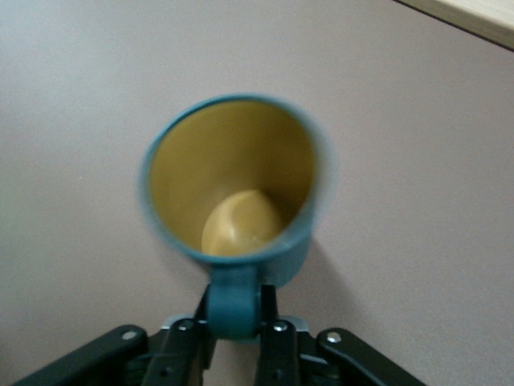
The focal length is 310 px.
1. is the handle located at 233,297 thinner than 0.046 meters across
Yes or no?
Yes
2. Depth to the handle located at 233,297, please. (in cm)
The camera is 12.1 centimeters from the handle located at 233,297.
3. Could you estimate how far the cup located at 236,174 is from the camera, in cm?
About 19.1 centimeters.
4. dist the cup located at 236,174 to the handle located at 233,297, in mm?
It's about 87 millimeters.
